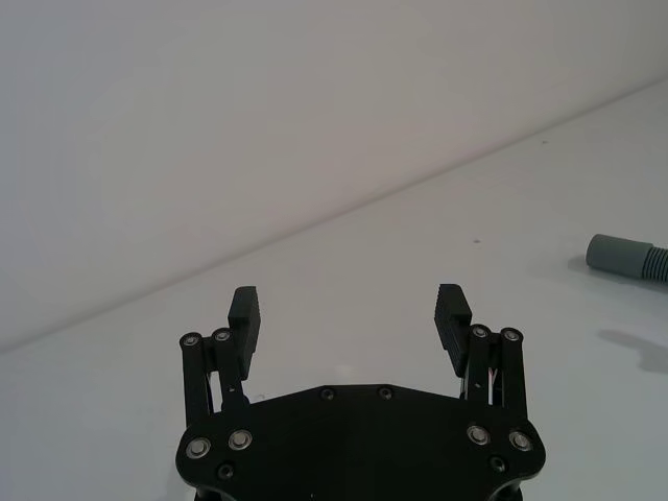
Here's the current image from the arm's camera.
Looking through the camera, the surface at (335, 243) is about 41 cm away.
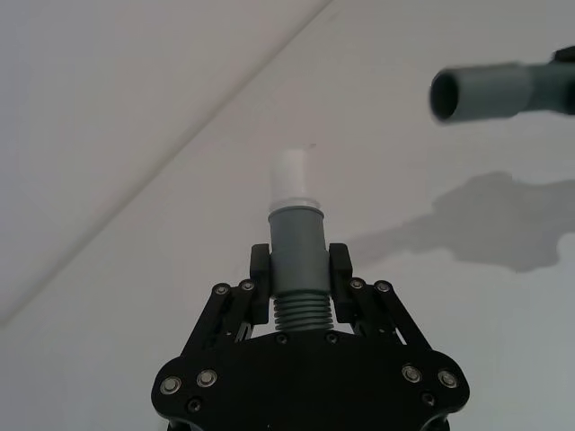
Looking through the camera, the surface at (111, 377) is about 26 cm away.
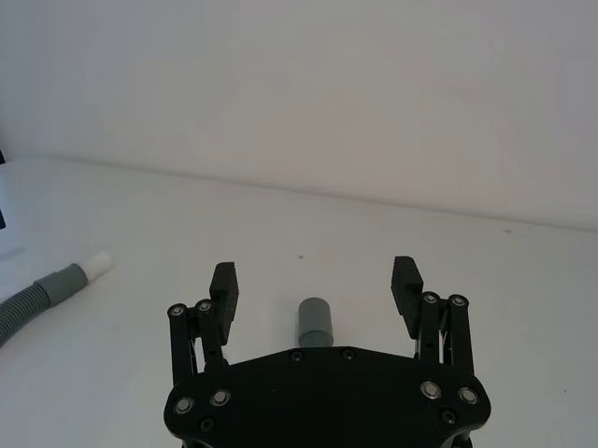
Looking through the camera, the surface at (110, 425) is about 22 cm away.
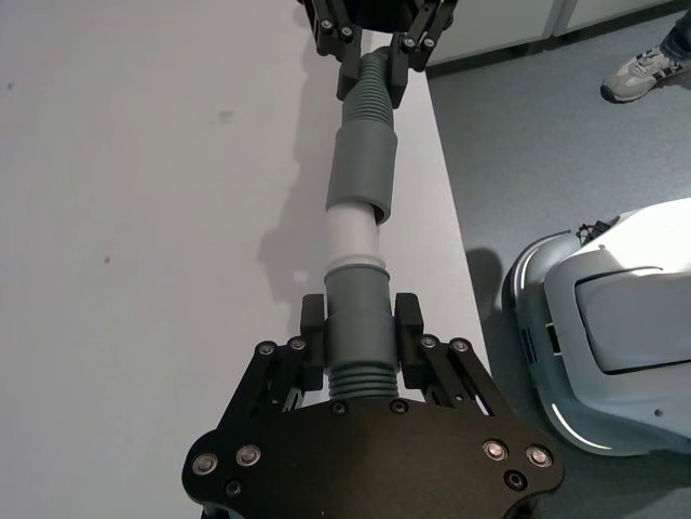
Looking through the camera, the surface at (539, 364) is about 81 cm away.
